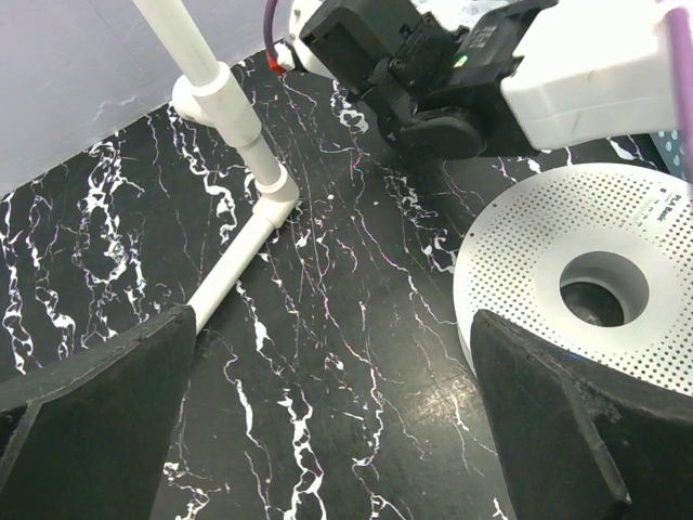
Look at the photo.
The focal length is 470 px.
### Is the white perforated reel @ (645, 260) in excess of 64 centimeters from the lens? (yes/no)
no

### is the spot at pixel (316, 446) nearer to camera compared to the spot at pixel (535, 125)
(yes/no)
no

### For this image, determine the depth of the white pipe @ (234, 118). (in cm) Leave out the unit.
35.9

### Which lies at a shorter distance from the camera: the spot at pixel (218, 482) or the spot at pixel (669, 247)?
spot at pixel (669, 247)

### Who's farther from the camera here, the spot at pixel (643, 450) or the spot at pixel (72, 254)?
spot at pixel (72, 254)

